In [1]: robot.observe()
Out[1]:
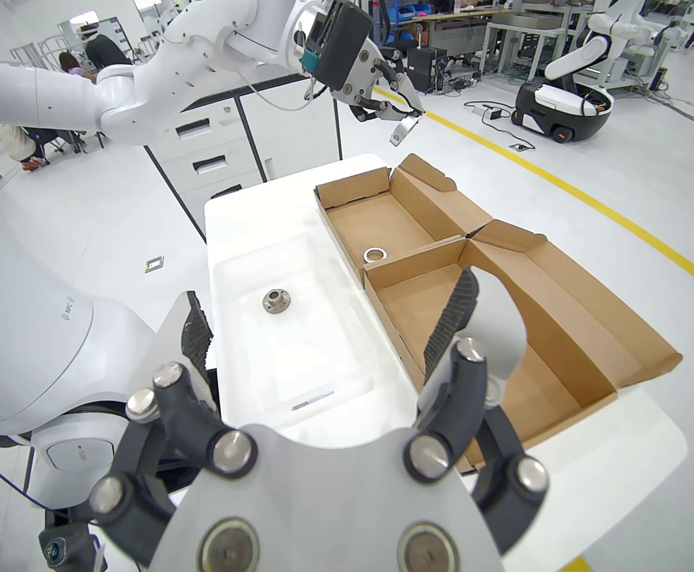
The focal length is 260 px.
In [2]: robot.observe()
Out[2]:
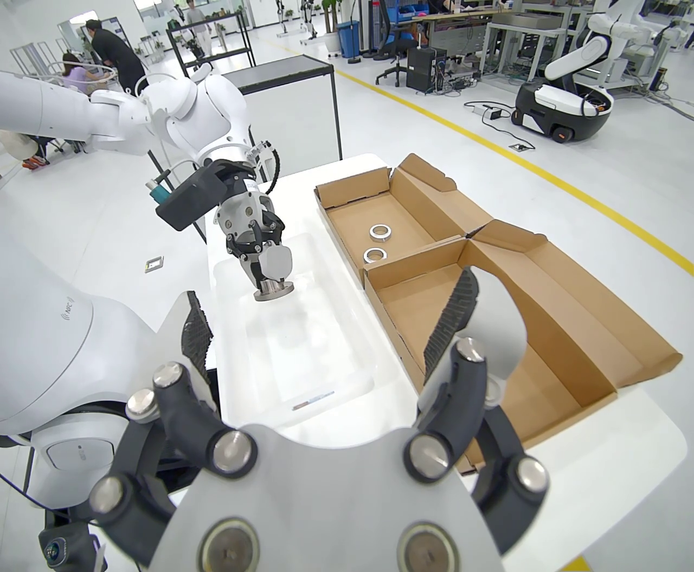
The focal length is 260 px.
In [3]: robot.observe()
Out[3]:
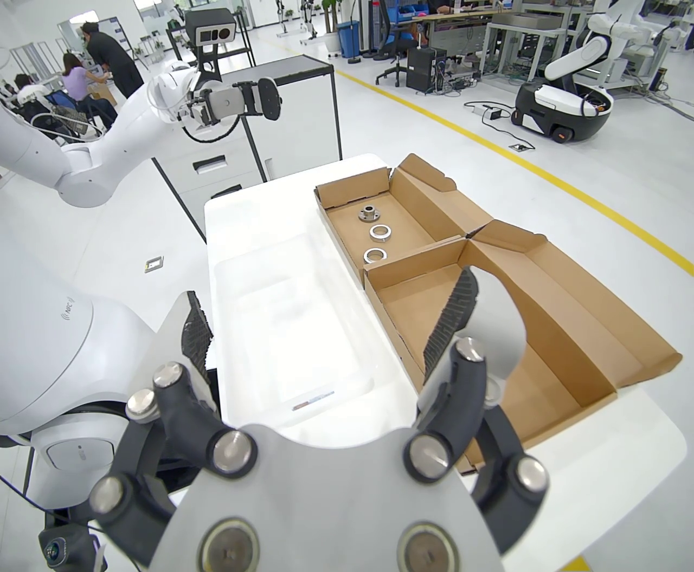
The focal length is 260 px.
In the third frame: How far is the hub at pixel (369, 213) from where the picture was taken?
I'd say 67.0 cm.

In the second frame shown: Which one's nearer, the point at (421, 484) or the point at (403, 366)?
It's the point at (421, 484).

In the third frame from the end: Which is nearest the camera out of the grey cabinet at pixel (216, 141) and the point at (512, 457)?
Looks like the point at (512, 457).

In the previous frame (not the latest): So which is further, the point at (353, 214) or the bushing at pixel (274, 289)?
The point at (353, 214).

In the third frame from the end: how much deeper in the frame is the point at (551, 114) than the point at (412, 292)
152.3 cm farther.

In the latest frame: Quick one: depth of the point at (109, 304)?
Approximately 43.3 cm.

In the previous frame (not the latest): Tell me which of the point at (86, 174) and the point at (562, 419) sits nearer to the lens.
That would be the point at (562, 419).

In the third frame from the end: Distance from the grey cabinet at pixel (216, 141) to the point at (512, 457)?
~118.4 cm

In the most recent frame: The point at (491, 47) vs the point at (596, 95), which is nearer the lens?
The point at (596, 95) is in front.

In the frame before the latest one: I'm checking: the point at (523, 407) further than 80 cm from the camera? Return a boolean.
False

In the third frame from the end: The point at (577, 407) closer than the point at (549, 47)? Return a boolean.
True

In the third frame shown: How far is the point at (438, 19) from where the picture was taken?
It's about 303.2 cm away.

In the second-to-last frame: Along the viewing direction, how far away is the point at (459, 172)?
About 195.6 cm.

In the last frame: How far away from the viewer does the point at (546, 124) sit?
Somewhere near 209.0 cm.

